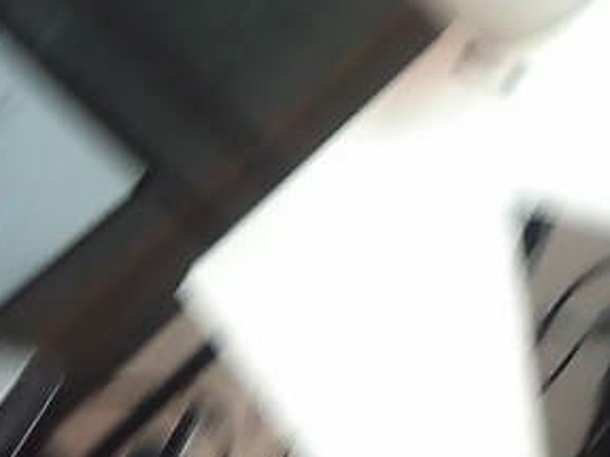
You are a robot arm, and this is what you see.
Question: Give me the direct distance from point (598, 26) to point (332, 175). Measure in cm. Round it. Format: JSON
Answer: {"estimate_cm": 33}

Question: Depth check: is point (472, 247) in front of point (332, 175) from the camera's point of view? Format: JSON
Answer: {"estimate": true}

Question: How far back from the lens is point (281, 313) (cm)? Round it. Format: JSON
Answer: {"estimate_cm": 89}

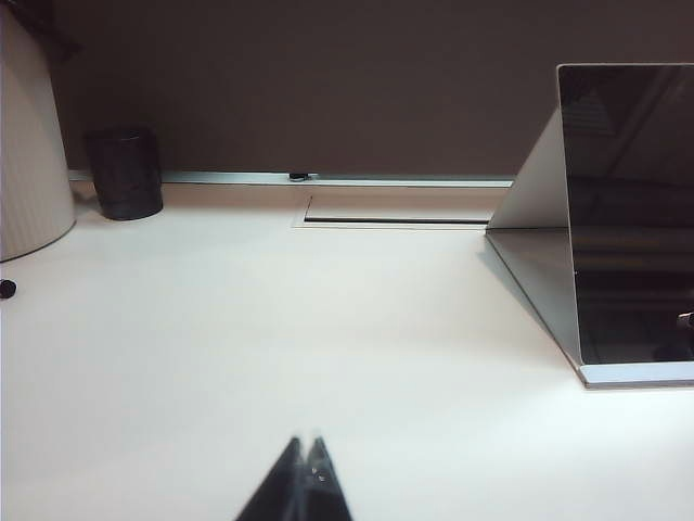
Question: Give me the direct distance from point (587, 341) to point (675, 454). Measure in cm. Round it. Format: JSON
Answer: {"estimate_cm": 9}

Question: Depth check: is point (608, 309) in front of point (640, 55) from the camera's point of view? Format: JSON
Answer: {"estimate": true}

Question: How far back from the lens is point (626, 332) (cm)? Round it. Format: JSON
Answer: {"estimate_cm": 36}

